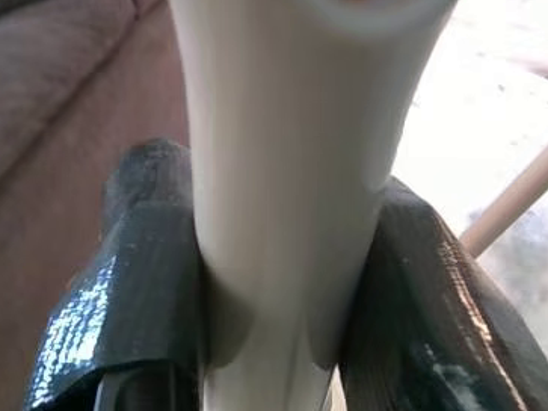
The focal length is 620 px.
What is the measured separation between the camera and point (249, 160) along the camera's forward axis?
0.201ft

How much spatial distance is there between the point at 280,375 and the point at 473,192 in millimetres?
1233

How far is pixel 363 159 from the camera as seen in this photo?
0.207ft

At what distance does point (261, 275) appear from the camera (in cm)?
7.0

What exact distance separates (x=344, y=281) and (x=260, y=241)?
14 millimetres

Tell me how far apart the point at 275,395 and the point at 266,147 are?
4.5 centimetres

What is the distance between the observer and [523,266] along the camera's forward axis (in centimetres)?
110.0

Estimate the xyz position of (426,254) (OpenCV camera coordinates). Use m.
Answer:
(0.016, 0.005, 0.068)

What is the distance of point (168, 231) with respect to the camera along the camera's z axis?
6.9cm

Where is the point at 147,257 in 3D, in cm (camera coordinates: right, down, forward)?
(-1.3, 0.5, 6.5)

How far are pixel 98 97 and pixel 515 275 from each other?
74.9 centimetres

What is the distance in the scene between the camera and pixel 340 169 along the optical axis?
0.062m

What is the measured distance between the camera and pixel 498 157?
52.25 inches

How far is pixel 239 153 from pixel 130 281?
0.055 feet

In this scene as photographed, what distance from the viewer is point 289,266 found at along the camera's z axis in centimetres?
6.9

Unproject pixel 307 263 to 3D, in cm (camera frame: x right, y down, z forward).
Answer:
(0.4, 0.6, 6.9)

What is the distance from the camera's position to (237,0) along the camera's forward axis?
2.56 inches
